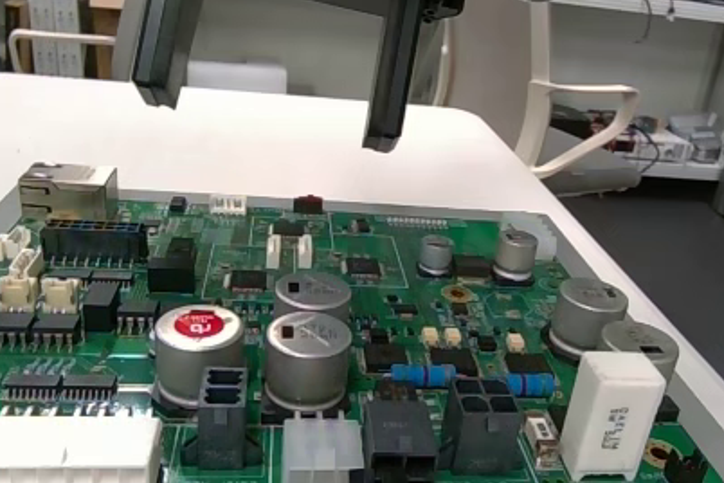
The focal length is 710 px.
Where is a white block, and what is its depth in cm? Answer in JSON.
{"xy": [607, 413], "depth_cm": 13.5}
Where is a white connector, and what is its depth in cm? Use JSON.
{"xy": [319, 458], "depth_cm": 12.5}
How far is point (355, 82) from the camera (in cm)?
311.6
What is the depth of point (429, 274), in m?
0.215
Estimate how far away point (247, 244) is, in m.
0.222
